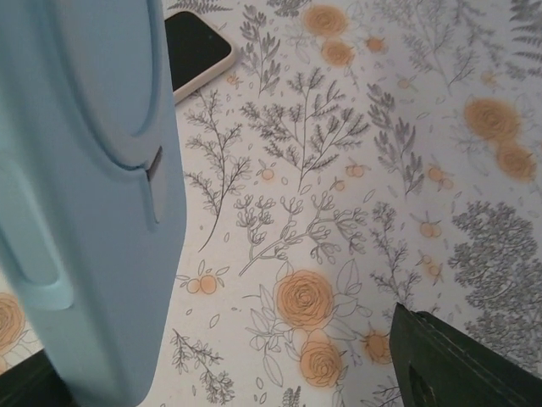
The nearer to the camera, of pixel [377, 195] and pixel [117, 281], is pixel [117, 281].
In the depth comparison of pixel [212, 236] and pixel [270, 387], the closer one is pixel [270, 387].
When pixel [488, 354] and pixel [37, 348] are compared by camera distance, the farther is pixel [37, 348].
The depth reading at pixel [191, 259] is 25 centimeters.
